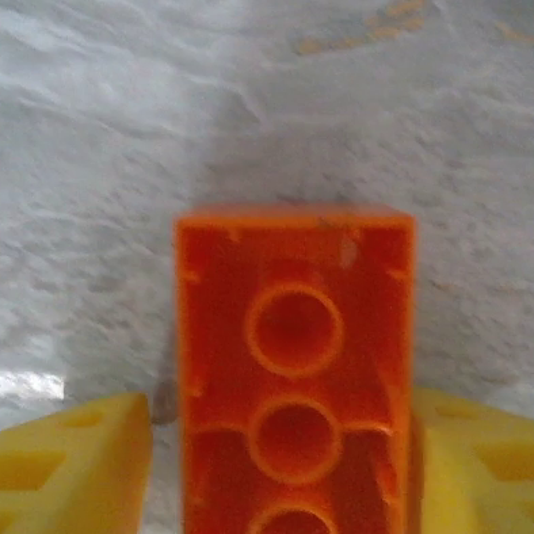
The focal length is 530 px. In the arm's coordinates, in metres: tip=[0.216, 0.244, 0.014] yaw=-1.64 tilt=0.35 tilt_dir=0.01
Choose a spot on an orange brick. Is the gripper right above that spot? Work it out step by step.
Orange brick: pixel (296, 294)
Going straight down, the gripper lands at: (269, 415)
Gap right in the image ≈ 0.005 m
Gap up in the image ≈ 0.024 m
Image right, in the arm's axes = (cos(yaw), sin(yaw)) = (cos(-1.64), sin(-1.64)) = (-0.069, -0.998)
Image up, in the arm's axes = (-sin(yaw), cos(yaw)) = (0.998, -0.069)
Move = gap right * image right + gap up * image up = 0.005 * (-0.069, -0.998) + 0.024 * (0.998, -0.069) = (0.024, -0.007) m
Target = tip + move = (0.216, 0.244) + (0.024, -0.007) = (0.240, 0.237) m
Distance to move = sqrt(0.024^2 + (-0.007)^2) = 0.025 m
Lined up (within 0.02 m)? 0.025 >= 0.02, so no
